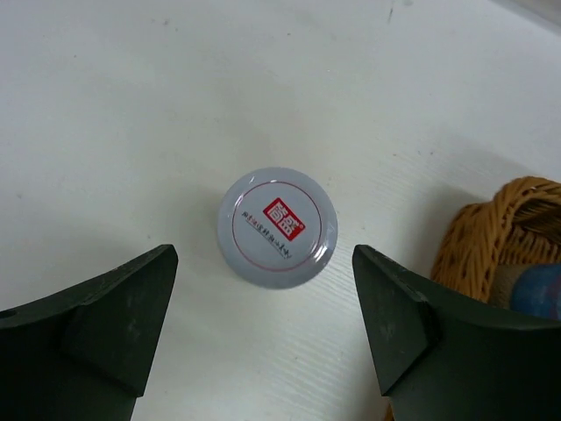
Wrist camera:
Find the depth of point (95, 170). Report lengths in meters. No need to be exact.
0.26 meters.

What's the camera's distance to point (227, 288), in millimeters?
253 millimeters.

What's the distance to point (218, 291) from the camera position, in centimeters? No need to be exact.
25 centimeters.

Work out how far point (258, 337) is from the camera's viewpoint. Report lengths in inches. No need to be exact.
10 inches.

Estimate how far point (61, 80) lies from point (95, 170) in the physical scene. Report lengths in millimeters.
79 millimeters.

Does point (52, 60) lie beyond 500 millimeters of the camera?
No.

